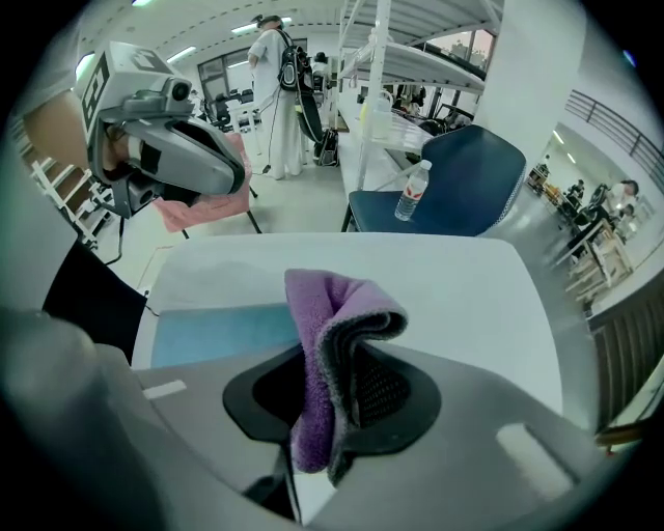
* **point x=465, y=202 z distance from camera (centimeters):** 42
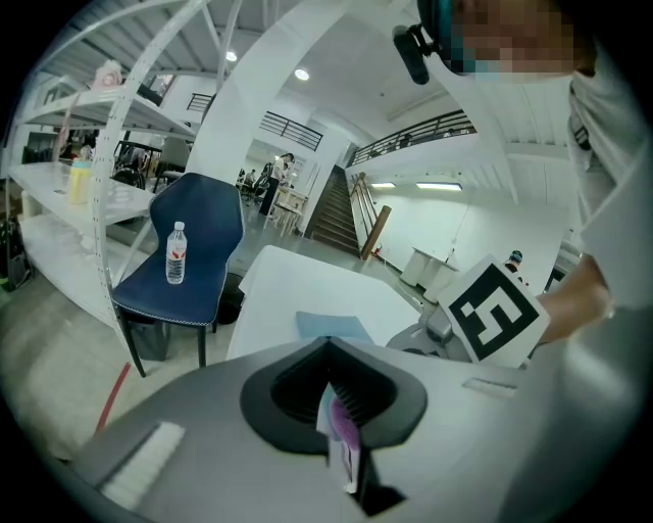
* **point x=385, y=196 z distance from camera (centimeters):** 445
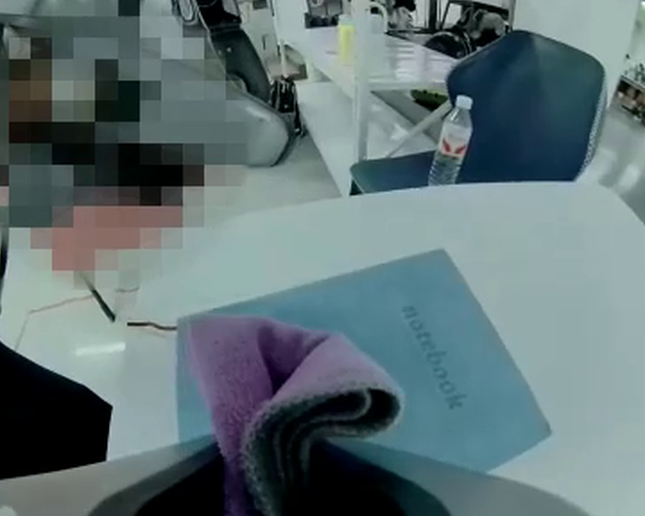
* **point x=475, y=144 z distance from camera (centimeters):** 68
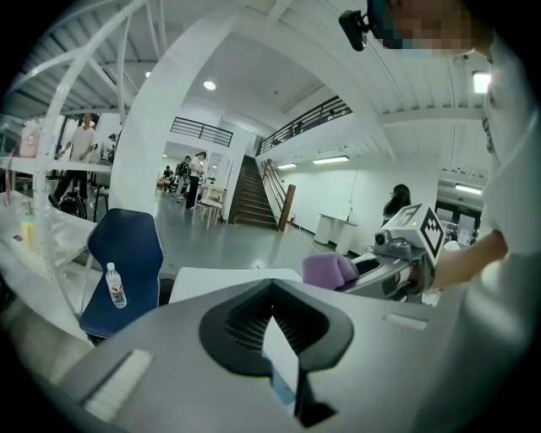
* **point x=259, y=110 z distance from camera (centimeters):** 483
